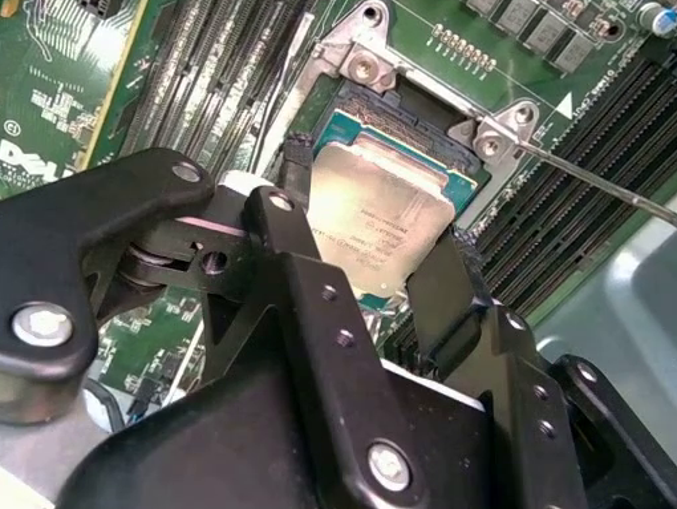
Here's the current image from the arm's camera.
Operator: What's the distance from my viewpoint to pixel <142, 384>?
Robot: About 23.1 cm
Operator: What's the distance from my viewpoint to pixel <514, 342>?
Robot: About 11.4 cm
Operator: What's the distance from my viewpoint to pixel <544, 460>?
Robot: About 7.8 cm
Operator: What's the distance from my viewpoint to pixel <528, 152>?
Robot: About 15.8 cm
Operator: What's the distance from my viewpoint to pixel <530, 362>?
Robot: About 11.0 cm
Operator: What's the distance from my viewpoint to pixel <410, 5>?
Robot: About 14.6 cm
